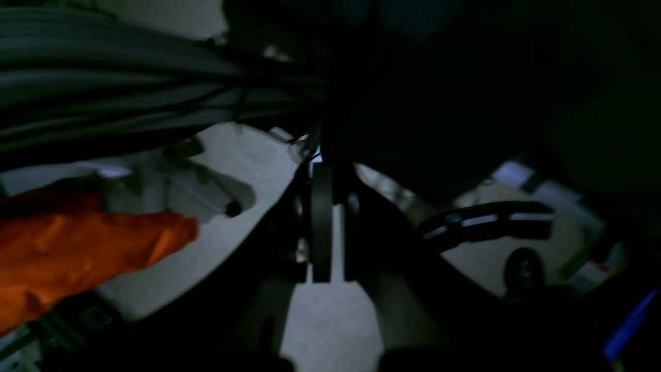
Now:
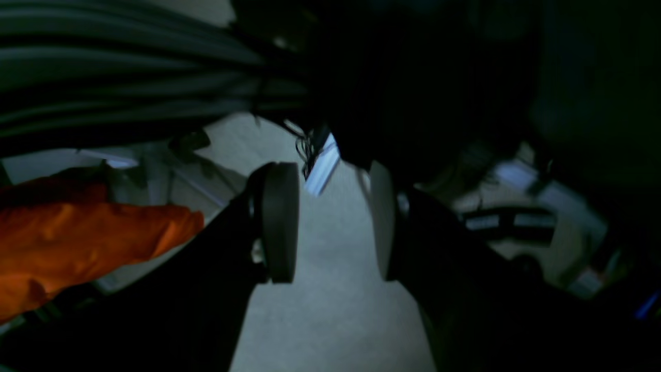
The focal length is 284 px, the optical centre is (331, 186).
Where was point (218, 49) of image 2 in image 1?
[195, 62]
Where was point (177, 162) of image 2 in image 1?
[173, 169]
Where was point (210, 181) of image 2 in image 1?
[206, 186]
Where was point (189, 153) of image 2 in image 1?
[184, 160]
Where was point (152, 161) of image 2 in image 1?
[147, 169]
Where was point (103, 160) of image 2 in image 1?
[95, 170]
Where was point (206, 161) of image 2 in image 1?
[202, 168]
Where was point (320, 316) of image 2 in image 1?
[320, 318]
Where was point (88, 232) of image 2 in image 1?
[82, 242]
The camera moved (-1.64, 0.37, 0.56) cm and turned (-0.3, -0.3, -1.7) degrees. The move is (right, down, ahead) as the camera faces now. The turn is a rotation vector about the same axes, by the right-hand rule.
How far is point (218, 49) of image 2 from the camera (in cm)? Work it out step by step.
In image 1: (195, 62)
Lens distortion: small
With the camera's turn undone = (195, 62) rotated by (0.3, 0.3, 1.7) degrees = (200, 57)
Parallax in x = 200 - 218 = -18 px
Pixels from centre = 200 - 331 = -131 px
Depth = (focal length × move right - pixels from centre × move ahead) / parallax = (284 × (-1.64) - (-131) × 0.56) / (-18) = (-465.76 - (-73.36)) / (-18) = -392.4 / (-18) = 21.8 cm
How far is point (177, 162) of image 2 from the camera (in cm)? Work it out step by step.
In image 1: (173, 169)
Lens distortion: small
With the camera's turn undone = (173, 169) rotated by (0.3, 0.3, 1.7) degrees = (175, 163)
Parallax in x = 175 - 177 = -2 px, too small to triangulate
Depth ≈ 141.7 cm
